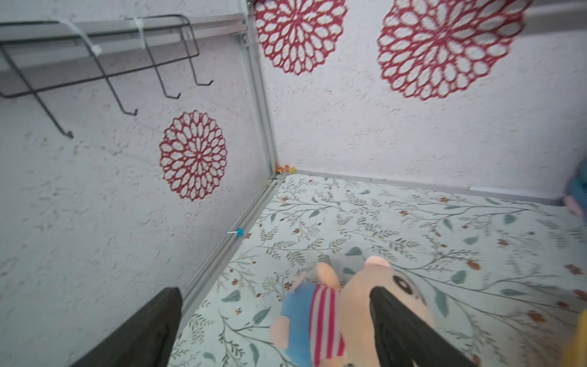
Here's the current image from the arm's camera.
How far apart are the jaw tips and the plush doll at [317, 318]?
16.5 cm.
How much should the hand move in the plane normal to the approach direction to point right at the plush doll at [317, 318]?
Right by 4.2 cm and down by 14.0 cm.
